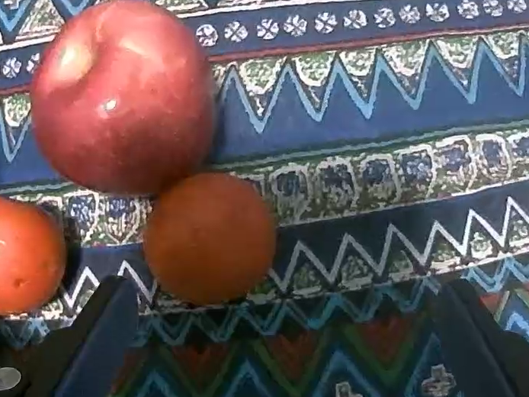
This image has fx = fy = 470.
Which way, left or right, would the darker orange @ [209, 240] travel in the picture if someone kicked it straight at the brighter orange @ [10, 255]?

left

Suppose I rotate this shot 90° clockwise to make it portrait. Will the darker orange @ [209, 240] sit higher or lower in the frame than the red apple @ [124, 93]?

lower

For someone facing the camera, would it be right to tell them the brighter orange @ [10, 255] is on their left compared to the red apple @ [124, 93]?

no

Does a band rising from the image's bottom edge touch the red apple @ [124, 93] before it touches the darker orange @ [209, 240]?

no

